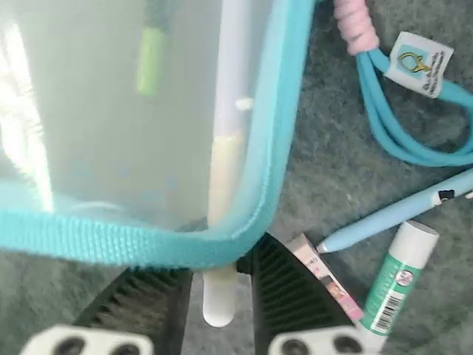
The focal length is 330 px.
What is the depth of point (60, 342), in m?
0.073
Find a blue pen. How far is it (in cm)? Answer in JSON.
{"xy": [400, 214], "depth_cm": 19.9}
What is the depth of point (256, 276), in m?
0.102
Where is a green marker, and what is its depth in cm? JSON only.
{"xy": [151, 59], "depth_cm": 18.1}
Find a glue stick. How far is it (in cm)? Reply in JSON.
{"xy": [400, 277], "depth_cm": 19.9}
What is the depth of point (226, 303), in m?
0.130
